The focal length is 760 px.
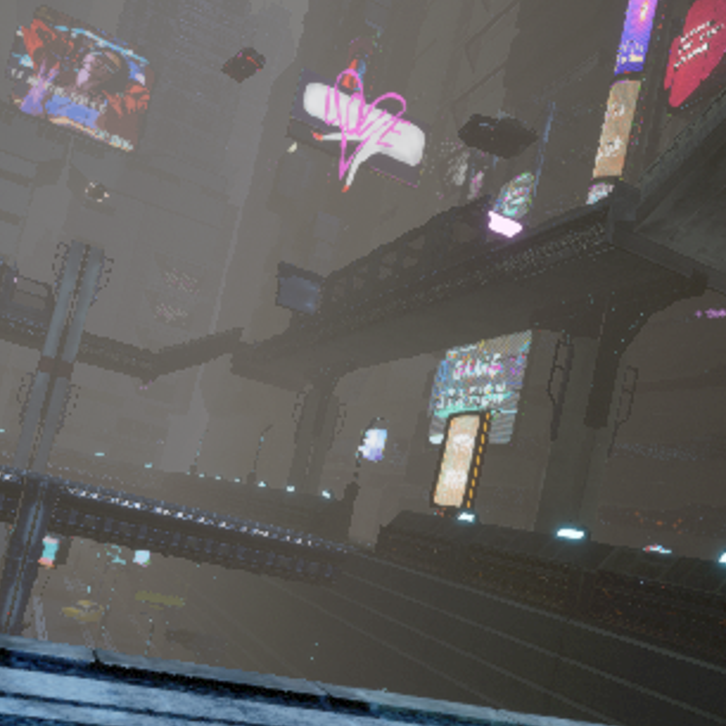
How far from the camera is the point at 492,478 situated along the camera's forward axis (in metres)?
42.9

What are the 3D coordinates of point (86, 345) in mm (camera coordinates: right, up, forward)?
(-19204, 1029, 51544)

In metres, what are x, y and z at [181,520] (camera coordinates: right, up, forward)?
(-7.15, -6.25, 28.69)

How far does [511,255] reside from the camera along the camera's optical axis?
2901cm

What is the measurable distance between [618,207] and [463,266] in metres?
8.30

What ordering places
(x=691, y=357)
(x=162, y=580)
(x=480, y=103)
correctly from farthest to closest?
(x=480, y=103) → (x=162, y=580) → (x=691, y=357)

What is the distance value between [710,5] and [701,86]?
4.04 m

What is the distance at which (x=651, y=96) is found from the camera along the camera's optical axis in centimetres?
4234

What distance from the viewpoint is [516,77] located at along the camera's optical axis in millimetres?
55370

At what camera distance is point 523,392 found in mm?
42367

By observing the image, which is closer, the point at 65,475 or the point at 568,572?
the point at 568,572

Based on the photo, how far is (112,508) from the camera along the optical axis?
1088 inches

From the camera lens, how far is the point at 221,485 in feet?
183

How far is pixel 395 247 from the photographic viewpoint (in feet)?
127

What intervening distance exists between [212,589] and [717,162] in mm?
38631

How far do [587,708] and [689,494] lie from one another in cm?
1519

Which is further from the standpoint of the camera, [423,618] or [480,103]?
[480,103]

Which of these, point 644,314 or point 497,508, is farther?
point 497,508

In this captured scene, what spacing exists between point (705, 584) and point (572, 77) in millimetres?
41315

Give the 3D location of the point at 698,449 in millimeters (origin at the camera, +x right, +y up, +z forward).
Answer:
(13982, -3850, 32883)

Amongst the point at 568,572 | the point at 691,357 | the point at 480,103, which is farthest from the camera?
the point at 480,103

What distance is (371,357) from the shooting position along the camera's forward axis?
153 feet

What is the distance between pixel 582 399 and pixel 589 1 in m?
32.5
